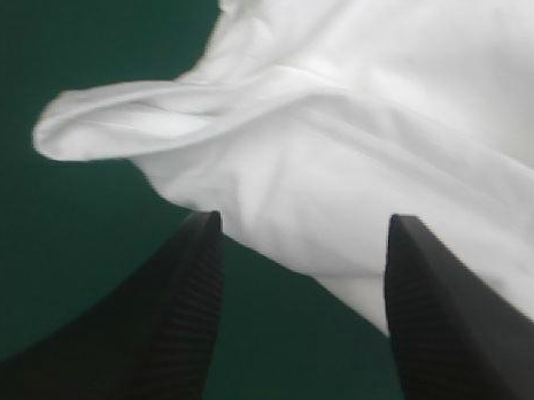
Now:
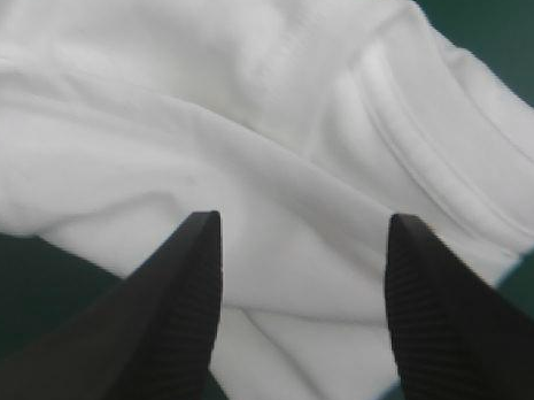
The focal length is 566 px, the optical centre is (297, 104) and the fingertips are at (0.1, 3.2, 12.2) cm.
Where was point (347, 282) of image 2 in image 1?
out of view
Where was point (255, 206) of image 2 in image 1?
out of view
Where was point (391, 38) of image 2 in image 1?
out of view
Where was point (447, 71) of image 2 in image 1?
out of view
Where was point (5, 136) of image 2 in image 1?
[301, 159]
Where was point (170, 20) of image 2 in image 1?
out of view
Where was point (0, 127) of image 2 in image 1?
[298, 148]
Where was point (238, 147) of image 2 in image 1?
out of view
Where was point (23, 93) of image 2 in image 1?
[335, 118]
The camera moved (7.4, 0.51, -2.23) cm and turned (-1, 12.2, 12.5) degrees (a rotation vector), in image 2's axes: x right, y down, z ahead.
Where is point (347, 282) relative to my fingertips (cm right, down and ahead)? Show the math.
Match in image 1: out of view, so can't triangulate
Estimated depth ≈ 19.0 cm
Right of the camera = (x - centre x) * depth / focal length = (347 - 297) * 19.0 / 566 = 1.7 cm
Down from the camera = (y - centre y) * depth / focal length = (282 - 104) * 19.0 / 566 = 6.0 cm
Offset = (right, down, depth) - fingertips = (1.7, 6.0, 19.0) - (0.1, 3.2, 12.2) = (1.6, 2.8, 6.8) cm
Between the fingers? no
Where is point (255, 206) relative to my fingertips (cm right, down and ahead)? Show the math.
Match in image 1: out of view, so can't triangulate
Estimated depth ≈ 19.6 cm
Right of the camera = (x - centre x) * depth / focal length = (255 - 297) * 19.6 / 566 = -1.5 cm
Down from the camera = (y - centre y) * depth / focal length = (206 - 104) * 19.6 / 566 = 3.5 cm
Offset = (right, down, depth) - fingertips = (-1.5, 3.5, 19.6) - (0.1, 3.2, 12.2) = (-1.6, 0.3, 7.4) cm
Between the fingers? no
